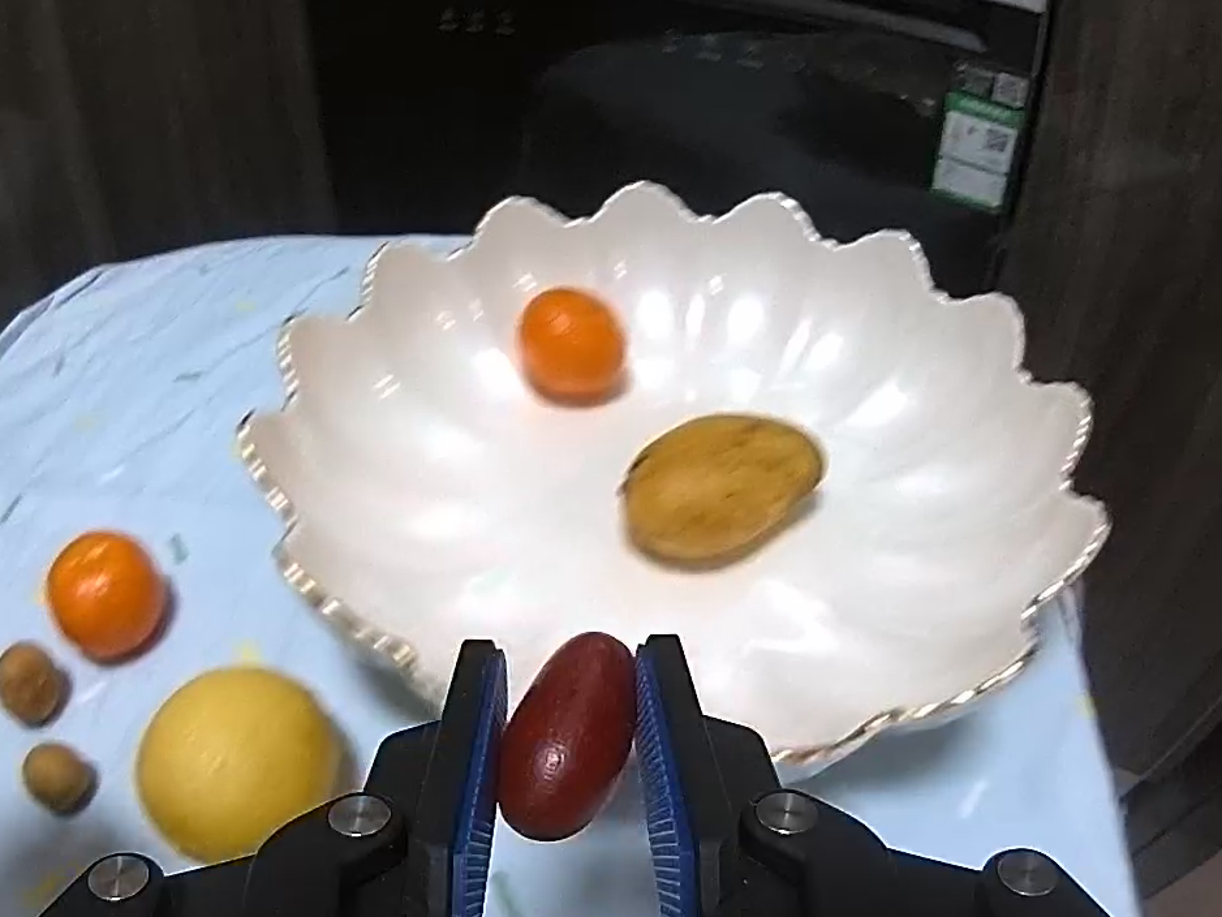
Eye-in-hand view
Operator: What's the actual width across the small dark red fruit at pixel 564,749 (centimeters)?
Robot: 1.8 centimeters
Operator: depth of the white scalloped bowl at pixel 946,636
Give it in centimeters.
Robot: 22.1 centimeters
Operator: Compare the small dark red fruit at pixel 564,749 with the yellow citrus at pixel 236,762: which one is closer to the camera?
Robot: the small dark red fruit
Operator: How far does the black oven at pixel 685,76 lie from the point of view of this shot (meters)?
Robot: 0.472 meters
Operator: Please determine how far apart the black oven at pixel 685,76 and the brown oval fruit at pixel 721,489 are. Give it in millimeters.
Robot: 337 millimeters
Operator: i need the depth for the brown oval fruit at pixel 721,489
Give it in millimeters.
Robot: 251 millimeters
